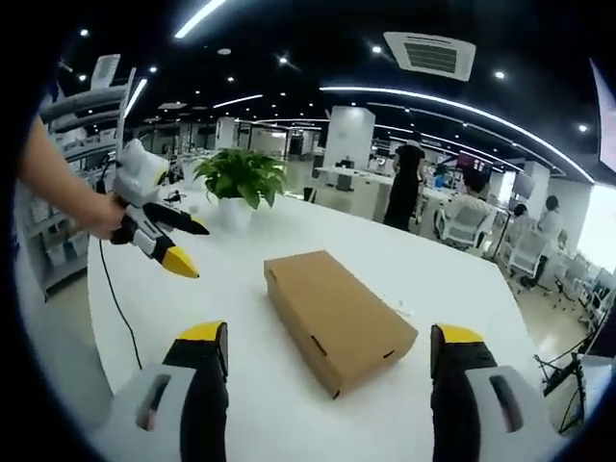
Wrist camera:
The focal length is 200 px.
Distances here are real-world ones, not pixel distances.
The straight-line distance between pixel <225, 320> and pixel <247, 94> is 5.78m.
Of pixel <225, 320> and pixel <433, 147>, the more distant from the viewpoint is pixel <433, 147>.
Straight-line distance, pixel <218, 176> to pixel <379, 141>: 5.86m.
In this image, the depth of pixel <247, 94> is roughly 4.18m.
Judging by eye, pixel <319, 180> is 5.04m from the camera.
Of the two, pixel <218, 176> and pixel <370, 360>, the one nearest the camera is pixel <370, 360>.
